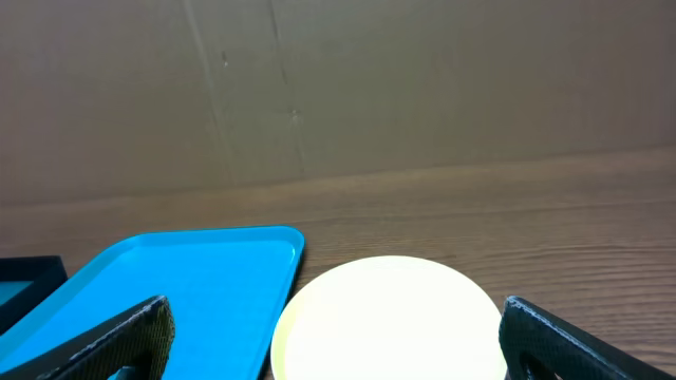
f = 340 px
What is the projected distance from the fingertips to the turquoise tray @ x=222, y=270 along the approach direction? 27.4 cm
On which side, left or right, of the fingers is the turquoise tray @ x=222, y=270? left
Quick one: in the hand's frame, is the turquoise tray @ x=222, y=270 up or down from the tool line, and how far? down: 20.0 cm
